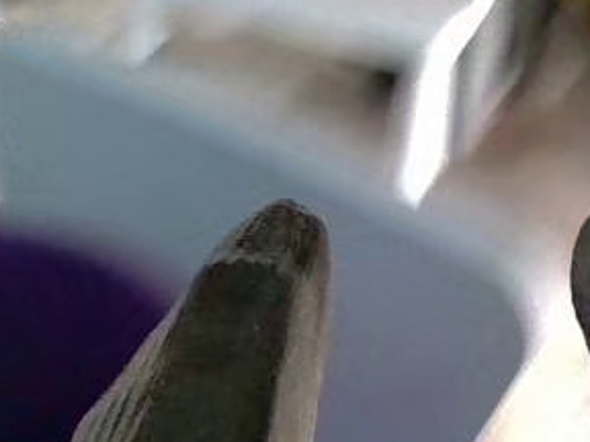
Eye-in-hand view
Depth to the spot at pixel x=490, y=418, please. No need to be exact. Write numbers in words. forty-one centimetres
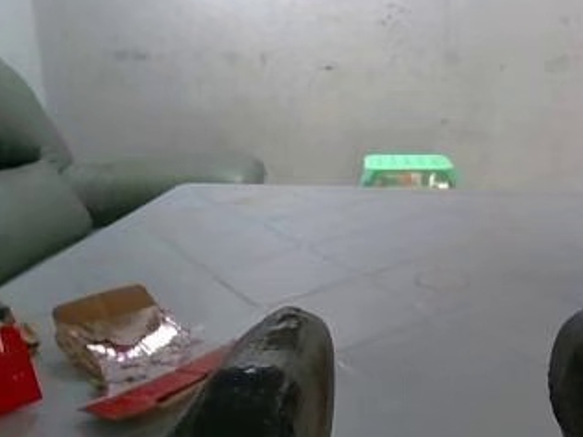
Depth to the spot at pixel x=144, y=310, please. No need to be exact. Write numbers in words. fifty-seven centimetres
